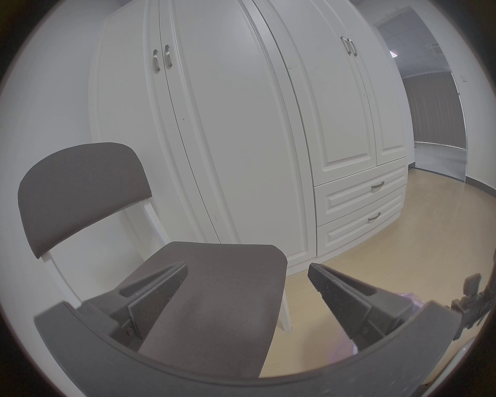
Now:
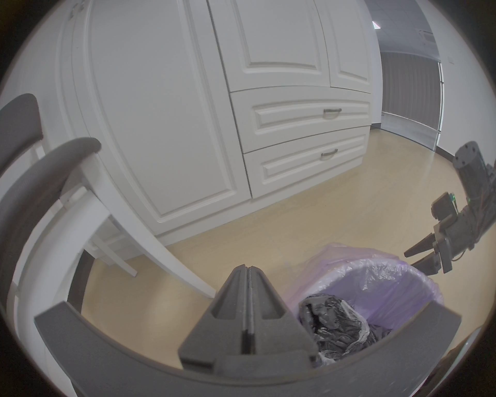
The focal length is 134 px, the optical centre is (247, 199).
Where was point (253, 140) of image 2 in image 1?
[324, 217]
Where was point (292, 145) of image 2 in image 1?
[348, 217]
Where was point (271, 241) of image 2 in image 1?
hidden
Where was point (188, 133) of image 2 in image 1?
[284, 215]
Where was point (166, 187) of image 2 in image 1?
hidden
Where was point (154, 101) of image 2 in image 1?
[264, 192]
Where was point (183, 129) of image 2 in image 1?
[281, 213]
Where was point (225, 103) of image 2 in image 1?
[310, 195]
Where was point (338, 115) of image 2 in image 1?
[382, 186]
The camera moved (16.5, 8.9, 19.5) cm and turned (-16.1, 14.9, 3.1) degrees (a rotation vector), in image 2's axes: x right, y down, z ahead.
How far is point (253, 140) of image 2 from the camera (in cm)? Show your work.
Same point in image 1: (324, 217)
Lens distortion: too large to triangulate
Estimated depth: about 39.4 cm
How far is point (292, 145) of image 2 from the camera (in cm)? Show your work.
Same point in image 1: (348, 217)
Lens distortion: too large to triangulate
Estimated depth: about 45.0 cm
